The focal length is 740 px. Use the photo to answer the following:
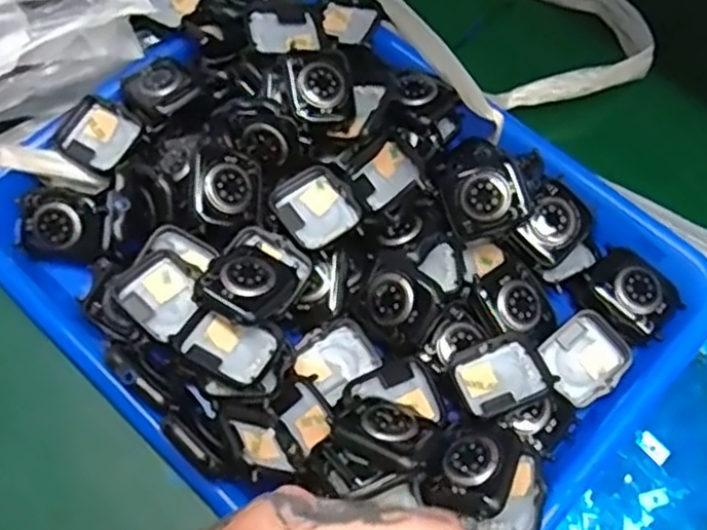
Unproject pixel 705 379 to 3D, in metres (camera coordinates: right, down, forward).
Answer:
(0.177, 0.058, 0.362)

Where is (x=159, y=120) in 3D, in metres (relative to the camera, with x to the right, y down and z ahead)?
(-0.102, -0.077, 0.403)

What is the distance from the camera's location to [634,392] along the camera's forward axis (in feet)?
1.109

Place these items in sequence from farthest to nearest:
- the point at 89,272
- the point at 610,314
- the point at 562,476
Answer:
the point at 89,272 → the point at 610,314 → the point at 562,476

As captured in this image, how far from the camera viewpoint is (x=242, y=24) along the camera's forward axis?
410mm

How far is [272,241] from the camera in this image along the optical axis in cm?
37.3

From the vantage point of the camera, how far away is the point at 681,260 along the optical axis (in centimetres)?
36.5

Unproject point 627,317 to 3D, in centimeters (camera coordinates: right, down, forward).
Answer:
(13.5, 2.6, 35.7)

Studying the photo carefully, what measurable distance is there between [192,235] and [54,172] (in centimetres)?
8.9

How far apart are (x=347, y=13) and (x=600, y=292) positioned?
217 millimetres

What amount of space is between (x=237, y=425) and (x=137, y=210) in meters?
0.121

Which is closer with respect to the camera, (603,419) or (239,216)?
(603,419)

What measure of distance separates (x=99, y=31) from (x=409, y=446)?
10.89 inches

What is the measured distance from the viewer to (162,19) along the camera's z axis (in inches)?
17.61

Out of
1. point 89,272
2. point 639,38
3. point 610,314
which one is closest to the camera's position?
point 610,314

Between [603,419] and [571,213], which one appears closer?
[603,419]

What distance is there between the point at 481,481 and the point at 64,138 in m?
0.281

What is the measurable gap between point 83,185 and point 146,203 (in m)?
0.046

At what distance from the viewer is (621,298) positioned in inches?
14.11

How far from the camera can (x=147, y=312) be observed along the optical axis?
1.185 feet

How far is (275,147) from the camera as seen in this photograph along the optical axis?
1.276 feet

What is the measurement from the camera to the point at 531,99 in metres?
0.426

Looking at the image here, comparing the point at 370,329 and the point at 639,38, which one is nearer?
the point at 370,329
